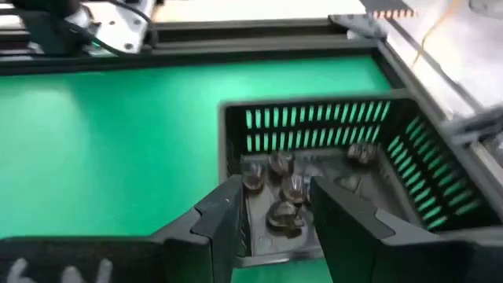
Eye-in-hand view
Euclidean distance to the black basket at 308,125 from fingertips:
12.6 cm.
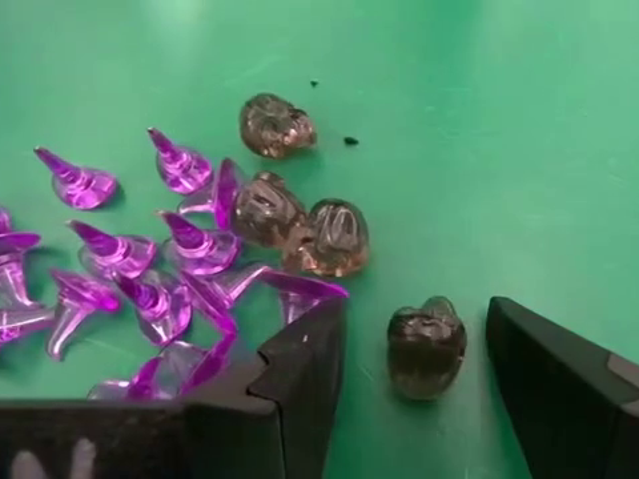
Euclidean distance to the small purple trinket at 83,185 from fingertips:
11.7 cm.
